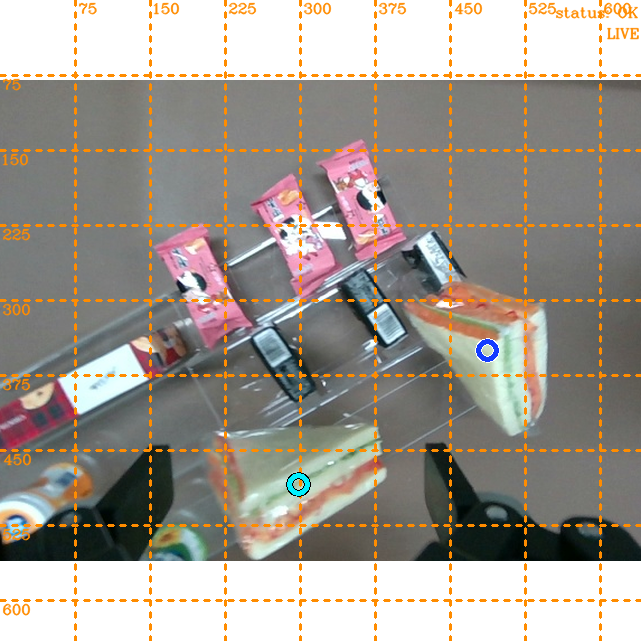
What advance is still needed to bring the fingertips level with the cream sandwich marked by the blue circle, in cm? 13.3
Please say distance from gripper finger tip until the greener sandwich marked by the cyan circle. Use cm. 16.3
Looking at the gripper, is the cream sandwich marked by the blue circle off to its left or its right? right
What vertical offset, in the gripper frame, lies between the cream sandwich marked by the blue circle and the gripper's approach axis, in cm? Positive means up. 0.3
